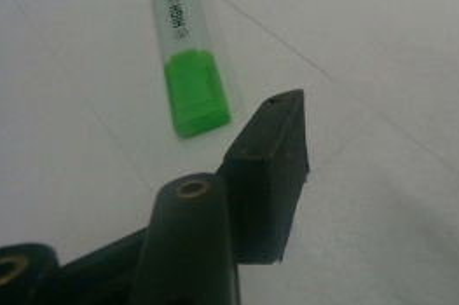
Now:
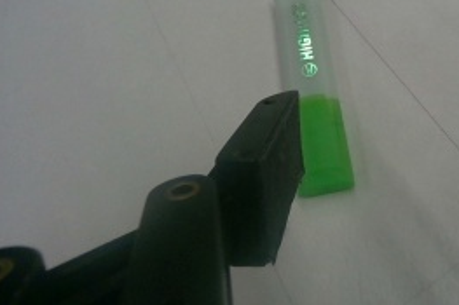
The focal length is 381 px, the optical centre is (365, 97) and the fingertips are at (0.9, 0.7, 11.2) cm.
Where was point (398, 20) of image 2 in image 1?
out of view
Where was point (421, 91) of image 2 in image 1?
[291, 38]
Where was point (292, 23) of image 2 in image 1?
[165, 3]
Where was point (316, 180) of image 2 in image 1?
[187, 115]
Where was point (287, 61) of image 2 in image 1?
[163, 35]
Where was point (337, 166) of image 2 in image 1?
[210, 102]
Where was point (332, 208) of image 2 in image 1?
[211, 142]
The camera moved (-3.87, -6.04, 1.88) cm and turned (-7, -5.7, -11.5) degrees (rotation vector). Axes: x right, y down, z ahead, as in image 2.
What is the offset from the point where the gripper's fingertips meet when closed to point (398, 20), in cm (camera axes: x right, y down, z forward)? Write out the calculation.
In image 1: out of view, so can't triangulate
Estimated depth ≈ 21.1 cm
Right of the camera = (x - centre x) * depth / focal length = (398 - 365) * 21.1 / 381 = 1.8 cm
Down from the camera = (y - centre y) * depth / focal length = (20 - 97) * 21.1 / 381 = -4.3 cm
Offset = (right, down, depth) - fingertips = (1.8, -4.3, 21.1) - (0.9, 0.7, 11.2) = (0.9, -5.0, 9.9) cm
Between the fingers? no
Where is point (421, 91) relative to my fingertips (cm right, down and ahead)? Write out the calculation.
In image 1: (291, 38)
Lens distortion: small
Without the rotation = (291, 38) rotated by (7, 5.7, 11.5) degrees = (346, -20)
Disparity in y = -20 - 91 = -111 px
Pixels from centre = -20 - 97 = -117 px
Depth = (focal length * move down - pixels from centre * move ahead) / disparity = (381 * (-6.04) - (-117) * 1.88) / (-111) = (-2301.24 - (-219.96)) / (-111) = -2081.28 / (-111) = 18.8 cm
Right of the camera = (x - centre x) * depth / focal length = (421 - 365) * 18.8 / 381 = 2.8 cm
Down from the camera = (y - centre y) * depth / focal length = (91 - 97) * 18.8 / 381 = -0.3 cm
Offset = (right, down, depth) - fingertips = (2.8, -0.3, 18.8) - (0.9, 0.7, 11.2) = (1.9, -1.0, 7.6) cm
Between the fingers? no
